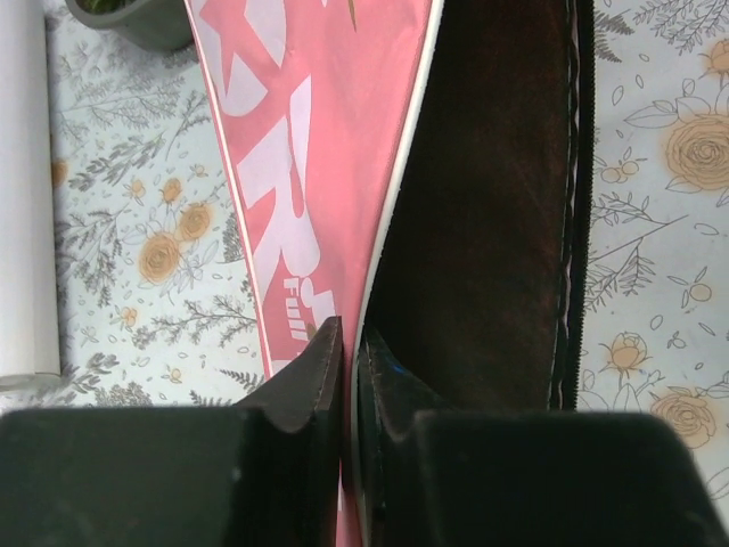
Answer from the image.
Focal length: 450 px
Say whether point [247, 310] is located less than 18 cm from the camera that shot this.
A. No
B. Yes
A
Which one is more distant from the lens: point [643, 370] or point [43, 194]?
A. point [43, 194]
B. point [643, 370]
A
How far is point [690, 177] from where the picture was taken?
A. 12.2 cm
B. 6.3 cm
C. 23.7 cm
C
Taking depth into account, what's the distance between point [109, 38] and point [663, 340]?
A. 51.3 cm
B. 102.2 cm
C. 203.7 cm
A
